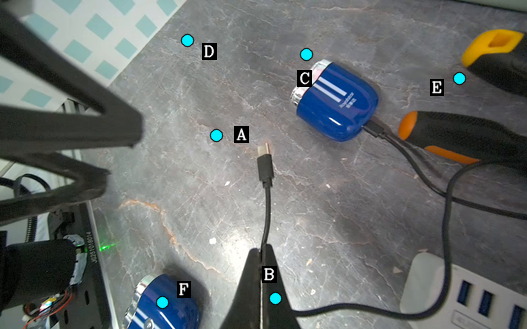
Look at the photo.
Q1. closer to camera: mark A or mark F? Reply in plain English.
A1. Going with mark F.

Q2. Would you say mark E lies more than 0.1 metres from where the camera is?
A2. yep

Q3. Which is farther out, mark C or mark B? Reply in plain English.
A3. Mark C is deeper.

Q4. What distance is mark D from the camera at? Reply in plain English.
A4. Around 0.297 metres.

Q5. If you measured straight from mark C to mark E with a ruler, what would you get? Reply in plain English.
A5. Close to 0.140 metres.

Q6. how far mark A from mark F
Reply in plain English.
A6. roughly 0.168 metres

